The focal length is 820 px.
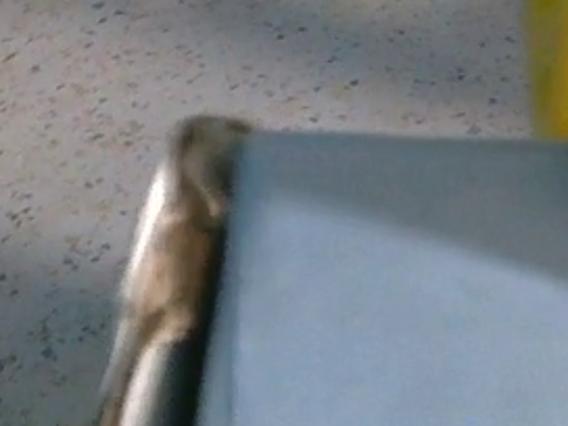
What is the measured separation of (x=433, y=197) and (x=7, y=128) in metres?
0.210

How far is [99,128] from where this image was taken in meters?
0.240

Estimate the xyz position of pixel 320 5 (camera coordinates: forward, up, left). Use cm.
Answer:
(28.2, 7.2, -1.2)

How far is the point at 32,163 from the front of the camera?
22.9 centimetres

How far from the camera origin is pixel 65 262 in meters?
0.207

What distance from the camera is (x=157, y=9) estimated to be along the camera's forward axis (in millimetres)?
279

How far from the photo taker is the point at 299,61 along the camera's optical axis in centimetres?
26.2

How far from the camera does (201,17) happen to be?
10.88 inches

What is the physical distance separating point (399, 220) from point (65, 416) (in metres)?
0.147

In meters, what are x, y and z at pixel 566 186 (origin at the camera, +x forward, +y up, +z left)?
(0.054, 0.002, -0.018)

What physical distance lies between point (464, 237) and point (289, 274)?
1.1 cm

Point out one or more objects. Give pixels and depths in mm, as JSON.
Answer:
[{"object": "box panel", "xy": [472, 397], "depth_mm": 44}]

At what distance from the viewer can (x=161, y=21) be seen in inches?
10.80

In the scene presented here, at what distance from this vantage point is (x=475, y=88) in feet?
0.838

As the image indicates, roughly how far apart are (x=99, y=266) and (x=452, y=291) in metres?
0.170
